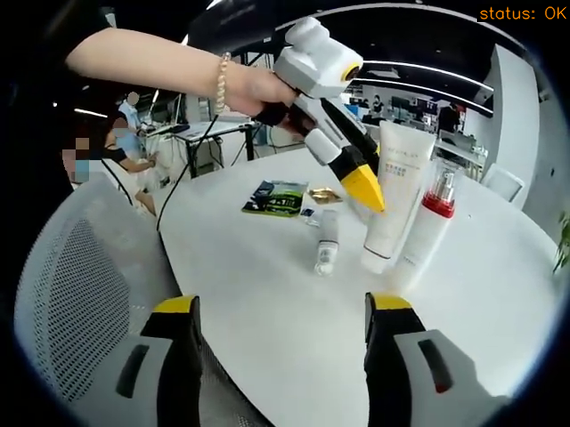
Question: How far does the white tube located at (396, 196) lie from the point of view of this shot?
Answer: 17.5 cm.

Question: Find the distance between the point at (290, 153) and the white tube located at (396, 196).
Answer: 61.9 cm.

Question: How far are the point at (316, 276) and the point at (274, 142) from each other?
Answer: 373.2 cm.

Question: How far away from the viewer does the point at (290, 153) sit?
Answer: 74.2 cm.

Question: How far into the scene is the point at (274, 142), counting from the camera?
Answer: 363.0 cm.

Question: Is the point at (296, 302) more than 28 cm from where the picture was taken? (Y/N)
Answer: N.

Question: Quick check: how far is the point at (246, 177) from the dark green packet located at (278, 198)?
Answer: 16.9 cm.

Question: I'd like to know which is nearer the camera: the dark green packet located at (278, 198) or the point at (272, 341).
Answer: The point at (272, 341).

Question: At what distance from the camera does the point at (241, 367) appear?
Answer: 13.6 cm.

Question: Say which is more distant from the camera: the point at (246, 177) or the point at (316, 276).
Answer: The point at (246, 177).

